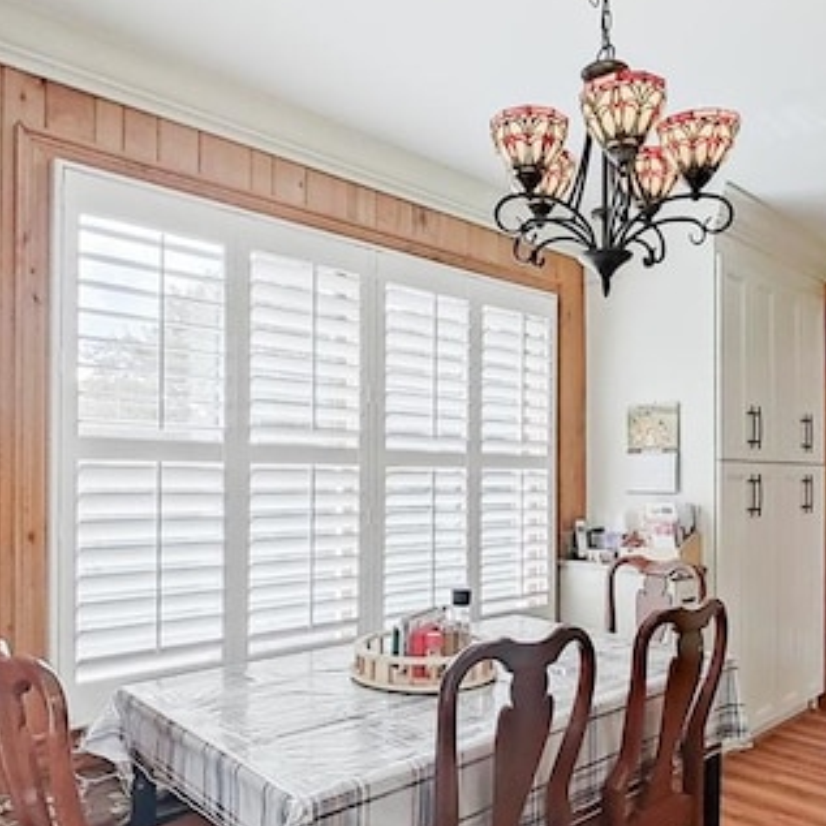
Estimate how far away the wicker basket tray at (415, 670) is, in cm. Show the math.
Opposite edges: (352, 651), (496, 680)
Real span ≈ 39.4 cm
Span in pixels = √((496 − 352)² + (680 − 651)²) = 147 px
Focal length ≈ 800 px
Depth = focal length × real span ÷ span in pixels = 800 × 39.4 ÷ 147 = 214.4 cm
